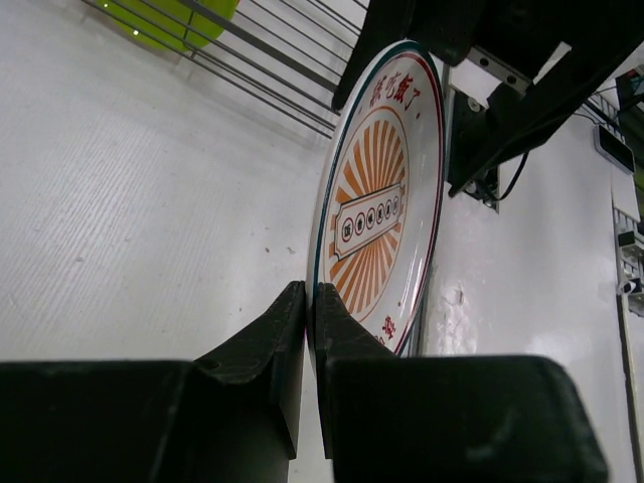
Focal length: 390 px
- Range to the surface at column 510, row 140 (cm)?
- 19.9 centimeters
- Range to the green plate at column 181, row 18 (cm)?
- 38.8 centimeters
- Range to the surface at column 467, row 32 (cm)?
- 22.5 centimeters
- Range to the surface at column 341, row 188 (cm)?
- 15.7 centimeters
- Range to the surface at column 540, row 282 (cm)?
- 65.4 centimeters
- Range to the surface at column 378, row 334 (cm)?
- 23.4 centimeters
